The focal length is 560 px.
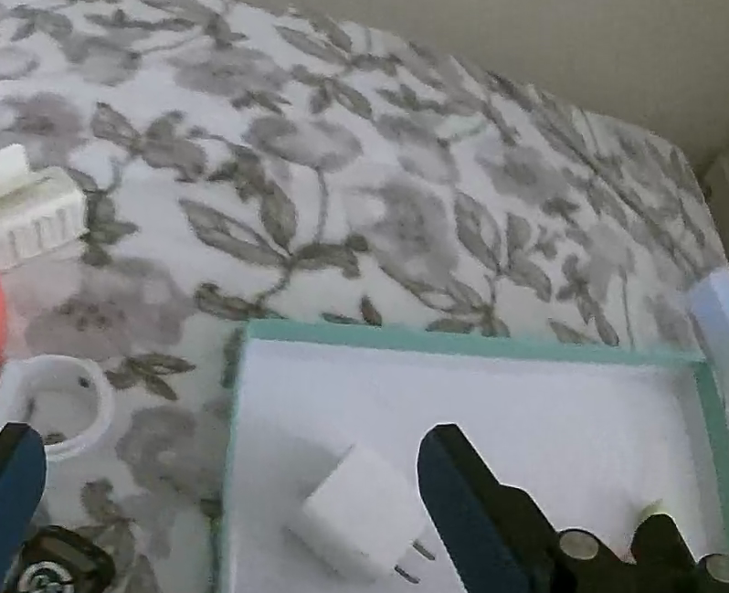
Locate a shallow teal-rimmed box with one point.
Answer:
[715,432]

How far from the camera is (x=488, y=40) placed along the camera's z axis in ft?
1.55

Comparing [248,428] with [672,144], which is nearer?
[248,428]

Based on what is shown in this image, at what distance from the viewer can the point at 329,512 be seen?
191 millimetres

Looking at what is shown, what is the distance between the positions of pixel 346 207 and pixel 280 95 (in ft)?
0.32

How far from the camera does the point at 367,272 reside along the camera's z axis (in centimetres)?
28.7

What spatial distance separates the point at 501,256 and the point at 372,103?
0.442ft

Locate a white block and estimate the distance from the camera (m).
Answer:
[30,213], 0.207 m

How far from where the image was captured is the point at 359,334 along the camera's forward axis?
236 millimetres

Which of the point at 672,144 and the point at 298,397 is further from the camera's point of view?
the point at 672,144

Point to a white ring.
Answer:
[62,400]

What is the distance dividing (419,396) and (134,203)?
168 mm

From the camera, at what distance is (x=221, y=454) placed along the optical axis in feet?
0.71

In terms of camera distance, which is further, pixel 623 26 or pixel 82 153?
pixel 623 26

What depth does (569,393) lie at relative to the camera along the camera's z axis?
29.2cm

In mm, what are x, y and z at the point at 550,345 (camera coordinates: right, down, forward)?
(93, 24, 267)

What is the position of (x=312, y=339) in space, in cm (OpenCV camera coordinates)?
(-2.1, 1.8, 23.3)

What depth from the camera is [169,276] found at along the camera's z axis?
248mm

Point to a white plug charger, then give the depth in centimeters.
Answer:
(364, 514), 19.5 centimeters

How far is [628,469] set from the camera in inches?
11.09

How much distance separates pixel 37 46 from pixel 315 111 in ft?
0.63
